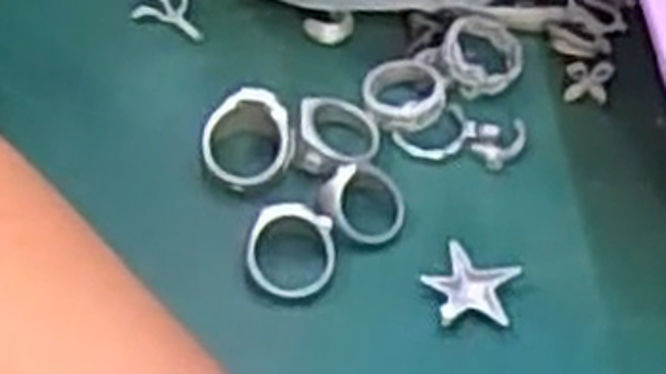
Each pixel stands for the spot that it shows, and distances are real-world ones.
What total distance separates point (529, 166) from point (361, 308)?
69 mm

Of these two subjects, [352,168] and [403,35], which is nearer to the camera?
[352,168]

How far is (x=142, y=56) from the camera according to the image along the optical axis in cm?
41.5

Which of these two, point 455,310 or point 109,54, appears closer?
point 455,310

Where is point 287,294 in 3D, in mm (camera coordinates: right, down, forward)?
(-12, 28, 371)

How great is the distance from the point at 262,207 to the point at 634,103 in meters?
0.12

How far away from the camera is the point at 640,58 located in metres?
0.43

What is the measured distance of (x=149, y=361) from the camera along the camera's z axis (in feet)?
0.94

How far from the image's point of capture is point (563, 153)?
1.342 ft

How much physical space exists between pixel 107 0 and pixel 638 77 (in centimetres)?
15.9

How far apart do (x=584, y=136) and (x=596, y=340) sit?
0.07m

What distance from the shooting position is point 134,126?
39.8 cm

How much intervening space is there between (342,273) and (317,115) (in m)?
0.05

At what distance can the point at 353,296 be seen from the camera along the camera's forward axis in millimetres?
373

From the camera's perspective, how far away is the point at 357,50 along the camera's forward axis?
0.43m

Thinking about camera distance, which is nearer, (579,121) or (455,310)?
(455,310)

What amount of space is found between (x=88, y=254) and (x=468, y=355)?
109 millimetres

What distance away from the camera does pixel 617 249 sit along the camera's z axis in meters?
0.39

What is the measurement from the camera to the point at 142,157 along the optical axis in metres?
0.39

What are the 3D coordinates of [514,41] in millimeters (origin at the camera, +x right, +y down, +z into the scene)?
(53, -43, 425)

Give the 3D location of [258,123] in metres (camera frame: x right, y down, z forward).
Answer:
(-0.021, -0.018, 0.397)
